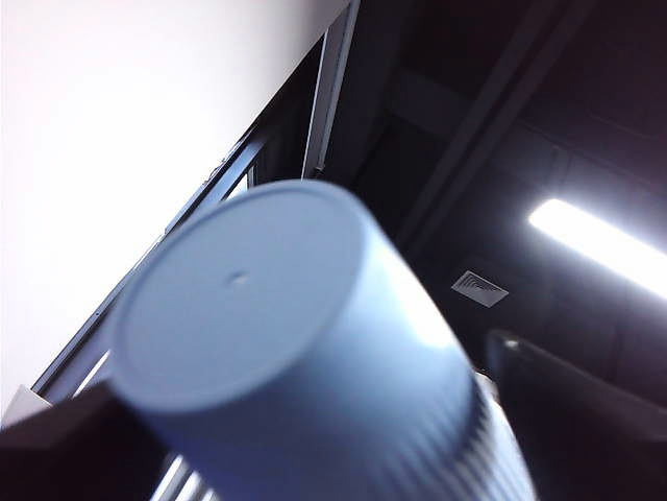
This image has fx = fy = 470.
- What's the length of the vector from the point at (137, 192) to the point at (189, 451)?
A) 126.1 centimetres
B) 364.5 centimetres
C) 619.6 centimetres
D) 214.4 centimetres
- A
- Need the farther of the point at (237, 204) and the point at (313, 433) from the camera.
A) the point at (313, 433)
B) the point at (237, 204)
- B
- dist the point at (237, 204) to the point at (240, 412)?
A) 4.5 centimetres
B) 7.6 centimetres
- A
- In the actual world, the point at (104, 158) is how far from the point at (307, 409)?
A) 39.1 centimetres
B) 55.7 centimetres
C) 113.3 centimetres
D) 79.5 centimetres
- C
